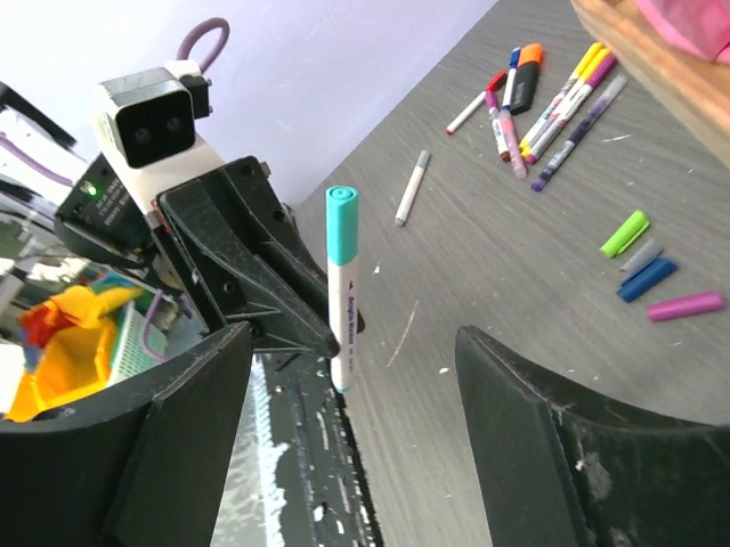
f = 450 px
<question>how wide the teal cap is, in cm?</question>
<answer>1.2 centimetres</answer>
<question>What's nearer the camera in this picture, the teal cap or the pink-ended marker?
(A) the pink-ended marker (B) the teal cap</question>
<answer>B</answer>
